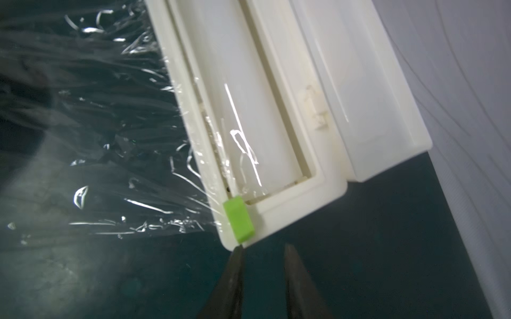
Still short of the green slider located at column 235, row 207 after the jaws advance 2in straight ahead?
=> No.
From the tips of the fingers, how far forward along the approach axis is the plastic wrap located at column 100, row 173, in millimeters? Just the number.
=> 72
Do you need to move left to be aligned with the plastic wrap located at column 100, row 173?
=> Yes.
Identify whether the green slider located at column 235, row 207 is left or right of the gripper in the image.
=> left
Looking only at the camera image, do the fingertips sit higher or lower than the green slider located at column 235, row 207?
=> Lower.
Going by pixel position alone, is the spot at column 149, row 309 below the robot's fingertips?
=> Yes.
